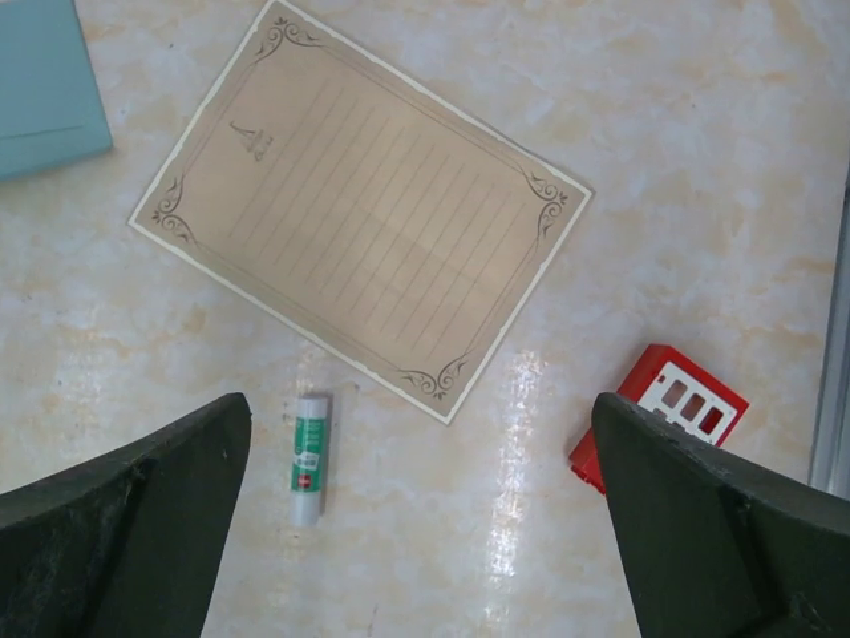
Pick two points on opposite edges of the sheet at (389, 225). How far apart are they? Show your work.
True span ≈ 25.3 cm
Opposite edges: (200, 108), (519, 307)
Span in pixels = √((519 - 200)² + (307 - 108)²) = 376 px
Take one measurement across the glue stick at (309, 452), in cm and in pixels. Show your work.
True span ≈ 8.4 cm
Opposite edges: (304, 526), (314, 396)
Span in pixels = √((314 - 304)² + (526 - 396)²) = 130 px
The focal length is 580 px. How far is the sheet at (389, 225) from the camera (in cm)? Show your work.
Depth = focal length · true span / span in pixels = 580 · 25.3 / 376 = 39.0 cm
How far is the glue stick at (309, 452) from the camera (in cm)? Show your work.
Depth = focal length · true span / span in pixels = 580 · 8.4 / 130 = 37.5 cm
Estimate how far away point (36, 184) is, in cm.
38.2
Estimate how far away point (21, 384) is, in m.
0.38
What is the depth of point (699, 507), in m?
0.09
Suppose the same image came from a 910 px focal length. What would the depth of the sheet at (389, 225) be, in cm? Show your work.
Depth = focal length · true span / span in pixels = 910 · 25.3 / 376 = 61.2 cm
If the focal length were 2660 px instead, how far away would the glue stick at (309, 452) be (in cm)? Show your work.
Depth = focal length · true span / span in pixels = 2660 · 8.4 / 130 = 171.9 cm
